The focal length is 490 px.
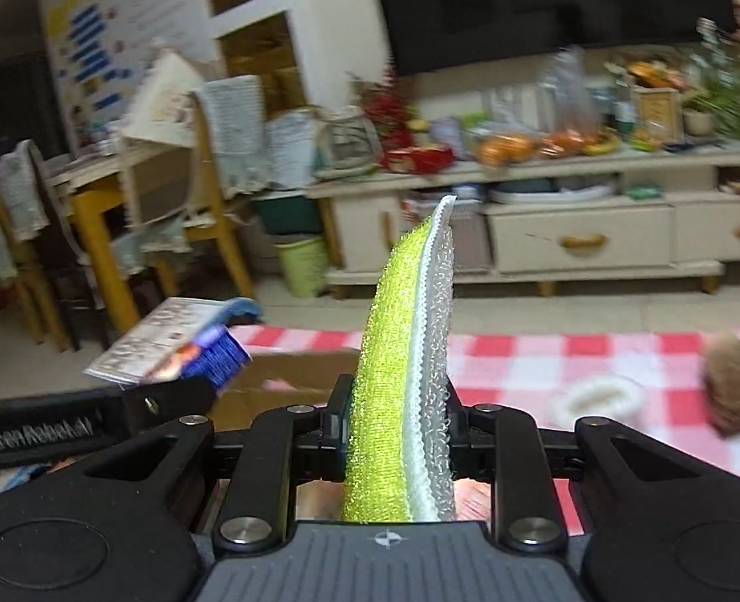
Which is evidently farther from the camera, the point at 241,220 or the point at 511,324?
the point at 241,220

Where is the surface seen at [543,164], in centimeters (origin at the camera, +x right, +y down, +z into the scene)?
(48.0, -37.4, 127.4)

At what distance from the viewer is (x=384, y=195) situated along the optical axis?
1.54 m

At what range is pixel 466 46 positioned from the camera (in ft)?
4.70

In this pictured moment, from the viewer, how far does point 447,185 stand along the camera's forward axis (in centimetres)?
141.7

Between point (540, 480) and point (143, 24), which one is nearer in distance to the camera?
point (540, 480)

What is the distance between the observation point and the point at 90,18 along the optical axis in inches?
85.99

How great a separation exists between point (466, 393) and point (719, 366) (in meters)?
0.24

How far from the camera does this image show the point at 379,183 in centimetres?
150.1

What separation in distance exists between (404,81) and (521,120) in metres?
0.44

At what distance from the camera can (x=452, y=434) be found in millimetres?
95

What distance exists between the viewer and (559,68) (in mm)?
1204

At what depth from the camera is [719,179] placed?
1.12m

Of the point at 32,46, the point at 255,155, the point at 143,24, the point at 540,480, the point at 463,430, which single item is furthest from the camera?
the point at 32,46

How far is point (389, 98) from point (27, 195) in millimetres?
1374

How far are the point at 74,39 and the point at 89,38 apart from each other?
0.19 m

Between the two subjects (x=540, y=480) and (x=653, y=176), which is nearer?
(x=540, y=480)

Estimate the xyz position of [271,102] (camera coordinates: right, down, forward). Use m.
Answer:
(-0.426, -0.834, 1.953)

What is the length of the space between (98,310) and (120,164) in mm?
635

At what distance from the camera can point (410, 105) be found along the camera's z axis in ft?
5.41

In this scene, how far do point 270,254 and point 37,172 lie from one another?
1077 mm

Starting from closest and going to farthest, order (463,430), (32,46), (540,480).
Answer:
1. (540,480)
2. (463,430)
3. (32,46)

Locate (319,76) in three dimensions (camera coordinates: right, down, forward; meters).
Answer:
(-0.199, -0.855, 1.749)
